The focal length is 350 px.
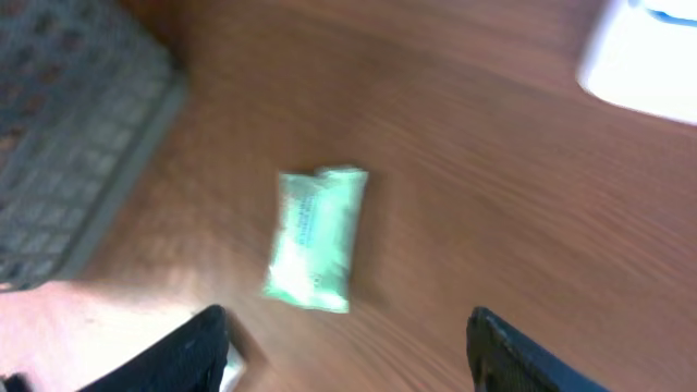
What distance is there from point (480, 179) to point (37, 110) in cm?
42.6

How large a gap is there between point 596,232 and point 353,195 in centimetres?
19.0

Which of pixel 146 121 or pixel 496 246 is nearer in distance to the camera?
pixel 496 246

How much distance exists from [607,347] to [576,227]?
3.30 inches

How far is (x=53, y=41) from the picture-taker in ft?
1.086

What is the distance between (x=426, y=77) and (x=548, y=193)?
6.12 inches

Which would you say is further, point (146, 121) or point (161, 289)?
point (146, 121)

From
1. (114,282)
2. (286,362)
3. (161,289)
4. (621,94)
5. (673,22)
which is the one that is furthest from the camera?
(114,282)

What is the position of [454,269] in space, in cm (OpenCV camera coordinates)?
(9.0, 6.1, 28.9)

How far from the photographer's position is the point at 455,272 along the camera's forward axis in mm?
288

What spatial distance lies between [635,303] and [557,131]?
0.137 meters

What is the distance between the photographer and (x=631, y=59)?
0.233m

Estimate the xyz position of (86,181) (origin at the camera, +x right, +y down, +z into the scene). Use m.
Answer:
(-0.309, -0.016, 0.417)

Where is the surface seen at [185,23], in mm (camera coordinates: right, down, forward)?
(-242, -260, 532)

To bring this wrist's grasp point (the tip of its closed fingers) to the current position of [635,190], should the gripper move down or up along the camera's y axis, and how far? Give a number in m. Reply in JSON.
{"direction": "up", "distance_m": 0.038}

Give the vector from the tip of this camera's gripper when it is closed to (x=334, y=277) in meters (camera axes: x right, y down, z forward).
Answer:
(-0.009, 0.036, 0.209)

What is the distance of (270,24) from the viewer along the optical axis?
1.498ft

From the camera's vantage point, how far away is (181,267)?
0.407 m

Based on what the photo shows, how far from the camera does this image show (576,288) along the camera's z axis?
0.253m

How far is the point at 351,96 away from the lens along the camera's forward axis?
37.6 cm

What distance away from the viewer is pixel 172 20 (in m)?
0.547

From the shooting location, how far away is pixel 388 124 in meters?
0.350

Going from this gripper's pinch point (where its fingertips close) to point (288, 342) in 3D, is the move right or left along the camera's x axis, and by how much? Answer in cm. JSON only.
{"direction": "left", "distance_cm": 5.3}

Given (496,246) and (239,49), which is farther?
(239,49)

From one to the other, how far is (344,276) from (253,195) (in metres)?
0.147

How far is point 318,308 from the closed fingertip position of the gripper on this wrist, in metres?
0.244

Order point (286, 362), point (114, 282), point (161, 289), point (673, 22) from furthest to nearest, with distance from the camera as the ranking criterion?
point (114, 282), point (161, 289), point (286, 362), point (673, 22)
